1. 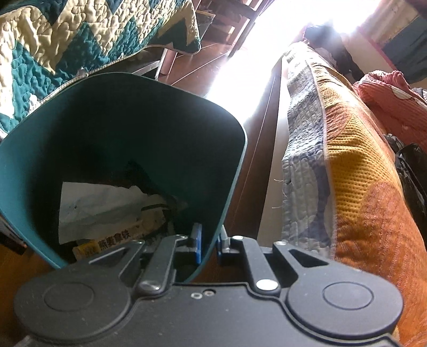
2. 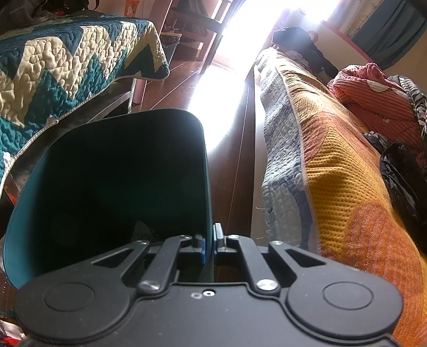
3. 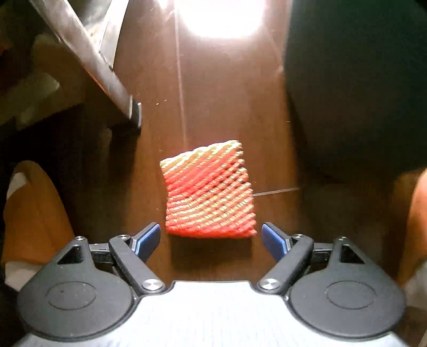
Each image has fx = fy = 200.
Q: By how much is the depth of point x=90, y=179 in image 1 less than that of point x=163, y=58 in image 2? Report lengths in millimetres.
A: 344
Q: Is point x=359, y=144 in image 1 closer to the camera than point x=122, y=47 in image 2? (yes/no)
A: Yes
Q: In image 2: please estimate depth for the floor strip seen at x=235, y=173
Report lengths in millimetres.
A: 690
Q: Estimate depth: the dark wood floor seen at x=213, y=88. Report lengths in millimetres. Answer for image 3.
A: 232
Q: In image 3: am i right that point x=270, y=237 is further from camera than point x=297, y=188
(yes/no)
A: No
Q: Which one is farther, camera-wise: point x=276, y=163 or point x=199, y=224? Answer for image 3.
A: point x=276, y=163
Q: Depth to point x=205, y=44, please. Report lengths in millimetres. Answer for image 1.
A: 1172
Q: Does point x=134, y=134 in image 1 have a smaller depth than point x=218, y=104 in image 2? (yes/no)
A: Yes
